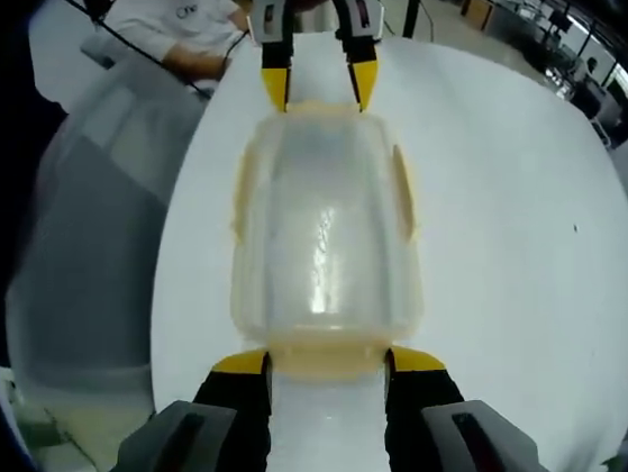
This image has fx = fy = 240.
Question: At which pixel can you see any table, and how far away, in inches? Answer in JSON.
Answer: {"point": [513, 219], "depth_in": 8.6}

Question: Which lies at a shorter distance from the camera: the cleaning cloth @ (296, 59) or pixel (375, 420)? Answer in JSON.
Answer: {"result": null}

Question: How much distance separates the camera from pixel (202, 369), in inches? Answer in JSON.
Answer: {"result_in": 7.5}

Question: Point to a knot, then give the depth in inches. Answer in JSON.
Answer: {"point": null, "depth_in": null}

